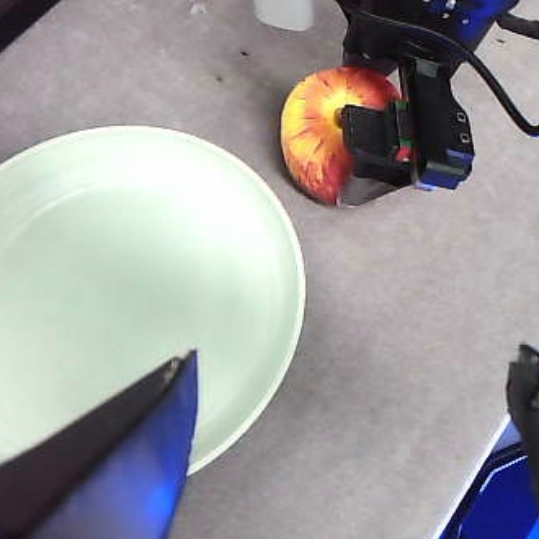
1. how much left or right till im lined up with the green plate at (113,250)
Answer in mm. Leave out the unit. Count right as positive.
-137
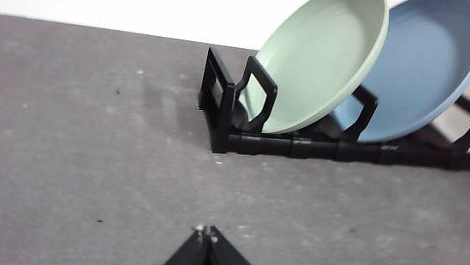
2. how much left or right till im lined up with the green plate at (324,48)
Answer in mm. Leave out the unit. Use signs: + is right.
142
